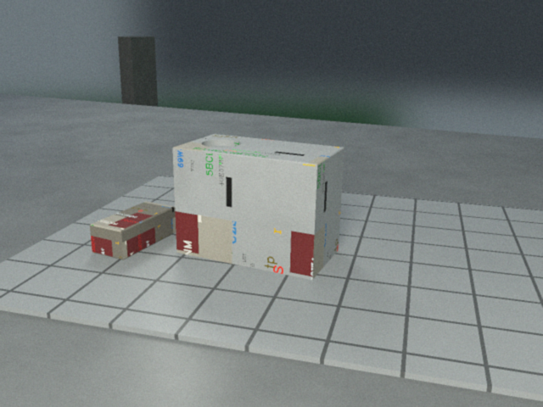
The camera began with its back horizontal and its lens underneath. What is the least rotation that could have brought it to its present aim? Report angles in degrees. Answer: 72
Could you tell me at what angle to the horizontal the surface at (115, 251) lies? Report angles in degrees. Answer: 90
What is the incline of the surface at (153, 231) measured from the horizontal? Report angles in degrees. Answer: 90
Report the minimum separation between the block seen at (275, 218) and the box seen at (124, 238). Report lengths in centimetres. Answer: 1.9
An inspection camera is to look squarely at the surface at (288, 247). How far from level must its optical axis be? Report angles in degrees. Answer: 0
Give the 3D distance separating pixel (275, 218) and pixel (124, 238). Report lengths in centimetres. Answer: 9.1
